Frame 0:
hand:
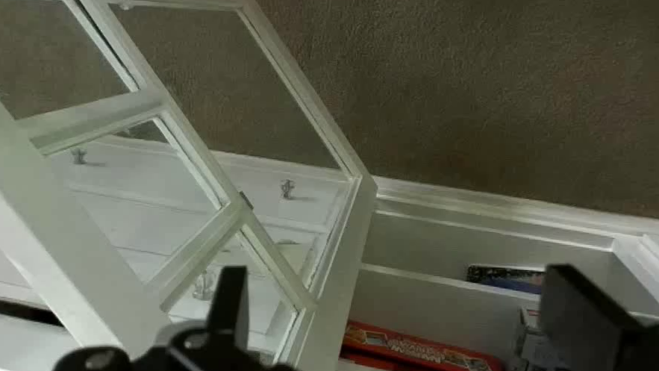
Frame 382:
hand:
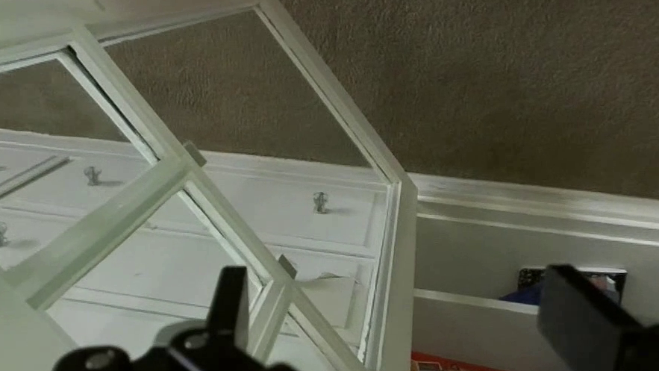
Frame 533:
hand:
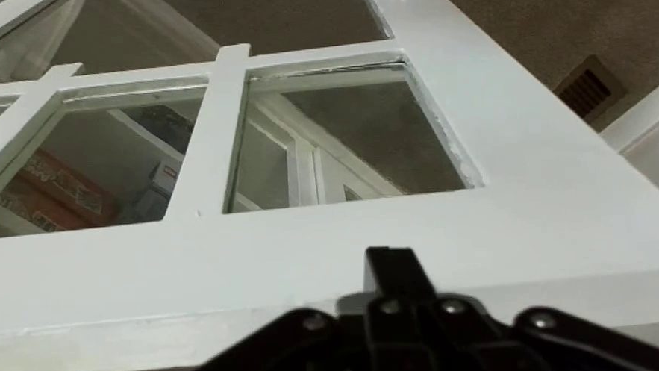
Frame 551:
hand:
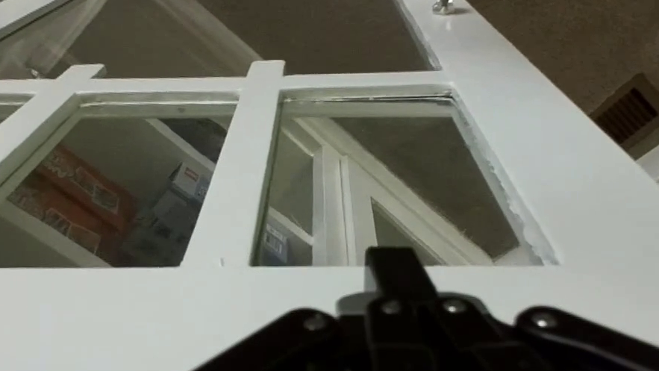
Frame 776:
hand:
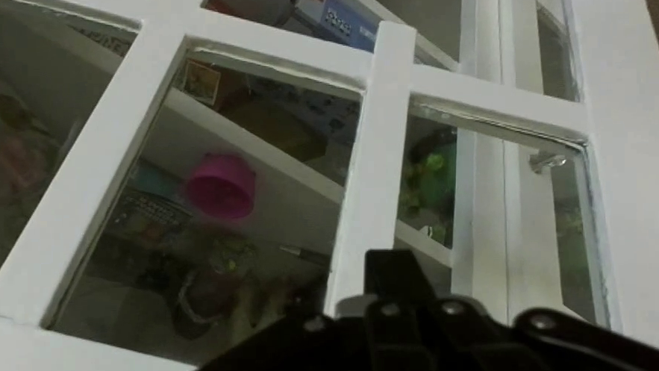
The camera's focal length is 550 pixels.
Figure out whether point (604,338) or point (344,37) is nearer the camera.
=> point (604,338)
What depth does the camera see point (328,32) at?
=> approximately 64.1 centimeters
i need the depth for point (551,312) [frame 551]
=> approximately 12.4 centimeters
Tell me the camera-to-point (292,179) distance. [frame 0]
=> approximately 113.6 centimeters
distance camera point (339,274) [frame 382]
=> approximately 75.8 centimeters
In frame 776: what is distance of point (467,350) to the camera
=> approximately 10.6 centimeters
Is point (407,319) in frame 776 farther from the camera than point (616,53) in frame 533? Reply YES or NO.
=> NO
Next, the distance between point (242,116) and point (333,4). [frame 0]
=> approximately 32.1 centimeters
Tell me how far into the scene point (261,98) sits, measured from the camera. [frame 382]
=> approximately 116.6 centimeters
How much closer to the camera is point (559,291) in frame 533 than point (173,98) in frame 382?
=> 101.9 centimeters
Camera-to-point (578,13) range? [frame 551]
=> approximately 108.1 centimeters
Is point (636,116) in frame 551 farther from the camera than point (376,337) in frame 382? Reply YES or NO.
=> YES
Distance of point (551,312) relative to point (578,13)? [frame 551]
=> approximately 110.1 centimeters
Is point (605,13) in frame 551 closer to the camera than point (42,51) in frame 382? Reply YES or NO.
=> NO
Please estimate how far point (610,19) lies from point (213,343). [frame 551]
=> approximately 114.7 centimeters
